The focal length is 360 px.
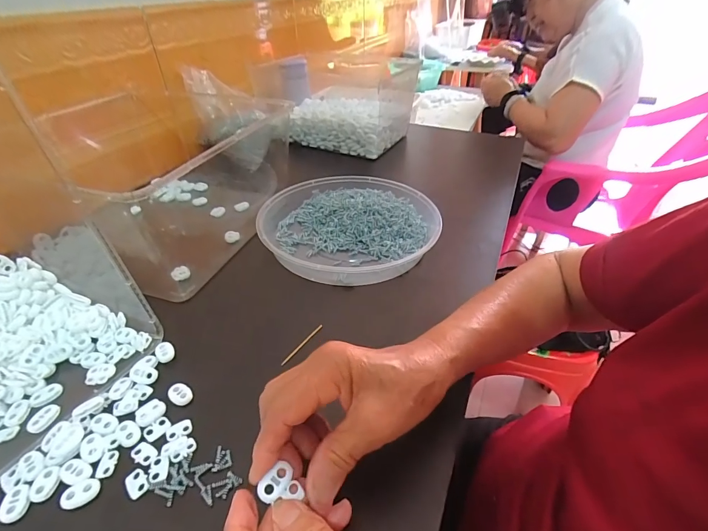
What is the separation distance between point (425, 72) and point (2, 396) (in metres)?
1.669

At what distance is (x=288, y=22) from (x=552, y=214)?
93.8 cm

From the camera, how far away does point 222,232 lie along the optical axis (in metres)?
0.499

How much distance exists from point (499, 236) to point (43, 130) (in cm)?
64.7

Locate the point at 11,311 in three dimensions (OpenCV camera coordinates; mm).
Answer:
(-317, 43, 333)

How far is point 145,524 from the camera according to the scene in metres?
0.234

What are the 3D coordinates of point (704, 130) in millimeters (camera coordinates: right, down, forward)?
(1074, -413, 1100)

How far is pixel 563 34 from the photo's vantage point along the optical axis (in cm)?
107.7

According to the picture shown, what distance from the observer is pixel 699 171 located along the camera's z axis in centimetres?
86.2

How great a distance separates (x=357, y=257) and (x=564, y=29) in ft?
3.632

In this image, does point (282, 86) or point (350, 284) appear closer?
point (350, 284)

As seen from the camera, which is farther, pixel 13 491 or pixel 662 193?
pixel 662 193

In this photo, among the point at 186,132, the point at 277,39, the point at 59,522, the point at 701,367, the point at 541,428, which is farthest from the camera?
the point at 277,39

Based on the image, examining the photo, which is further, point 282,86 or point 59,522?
point 282,86

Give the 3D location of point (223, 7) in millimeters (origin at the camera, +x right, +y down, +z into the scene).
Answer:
(-267, -530, 738)

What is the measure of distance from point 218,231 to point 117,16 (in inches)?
14.78

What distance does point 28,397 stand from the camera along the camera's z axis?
0.986 feet

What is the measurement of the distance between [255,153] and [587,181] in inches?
36.11

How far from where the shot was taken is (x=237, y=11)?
30.75 inches

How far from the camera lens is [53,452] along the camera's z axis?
0.864 ft

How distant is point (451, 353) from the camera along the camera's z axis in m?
0.241

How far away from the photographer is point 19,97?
458 millimetres

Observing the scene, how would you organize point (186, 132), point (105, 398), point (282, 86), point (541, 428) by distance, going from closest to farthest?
1. point (105, 398)
2. point (541, 428)
3. point (186, 132)
4. point (282, 86)
